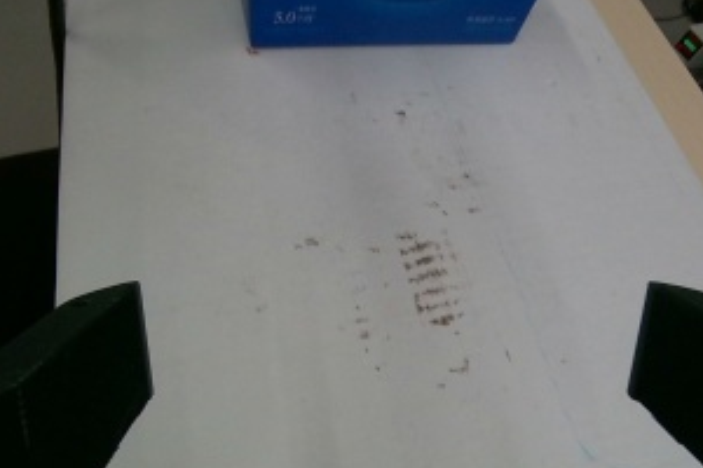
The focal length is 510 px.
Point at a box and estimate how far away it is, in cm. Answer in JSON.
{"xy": [387, 19], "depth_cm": 42.4}
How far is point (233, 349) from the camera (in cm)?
31.1
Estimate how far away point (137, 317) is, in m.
0.090
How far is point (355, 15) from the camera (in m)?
0.413
